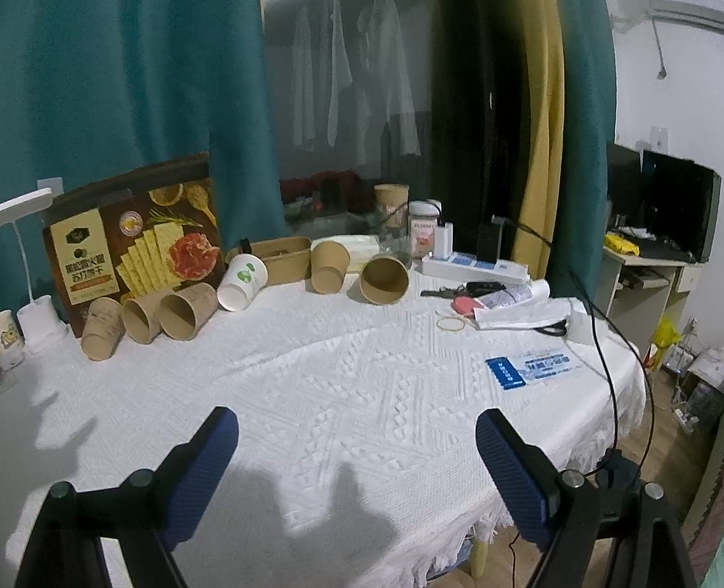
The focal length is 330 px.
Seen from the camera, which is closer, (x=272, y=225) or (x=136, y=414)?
(x=136, y=414)

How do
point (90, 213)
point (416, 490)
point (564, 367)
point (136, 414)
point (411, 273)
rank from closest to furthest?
point (416, 490), point (136, 414), point (564, 367), point (90, 213), point (411, 273)

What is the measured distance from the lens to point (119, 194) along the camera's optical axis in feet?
1.385

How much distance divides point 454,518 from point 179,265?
557 millimetres

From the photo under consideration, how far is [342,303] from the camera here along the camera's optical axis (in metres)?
0.528

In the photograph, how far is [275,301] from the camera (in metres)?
0.546

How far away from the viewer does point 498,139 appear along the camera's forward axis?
3.094 ft

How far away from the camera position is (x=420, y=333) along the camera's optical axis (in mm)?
436

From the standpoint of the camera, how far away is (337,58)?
2.571 ft

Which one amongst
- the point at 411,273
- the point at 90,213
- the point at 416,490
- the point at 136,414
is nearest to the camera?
the point at 416,490

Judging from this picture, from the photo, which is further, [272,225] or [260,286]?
[272,225]

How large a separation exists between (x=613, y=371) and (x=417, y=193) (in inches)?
35.71

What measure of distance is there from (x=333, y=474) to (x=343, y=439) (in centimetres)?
4.0

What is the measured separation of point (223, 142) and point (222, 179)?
7.9 cm

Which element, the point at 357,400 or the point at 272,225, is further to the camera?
the point at 272,225

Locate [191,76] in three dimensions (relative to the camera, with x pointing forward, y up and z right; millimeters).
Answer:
(495, 463, -346)

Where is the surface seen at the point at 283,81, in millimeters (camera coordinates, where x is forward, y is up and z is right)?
(743, 597, -211)

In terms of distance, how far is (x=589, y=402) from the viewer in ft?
0.942

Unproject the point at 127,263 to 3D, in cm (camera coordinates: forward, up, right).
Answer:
(46.9, 6.5, -41.6)

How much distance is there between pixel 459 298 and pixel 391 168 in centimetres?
68.1

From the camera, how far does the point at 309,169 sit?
89.8cm

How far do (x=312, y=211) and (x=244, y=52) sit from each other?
51.5 cm

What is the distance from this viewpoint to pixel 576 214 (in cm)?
81.6
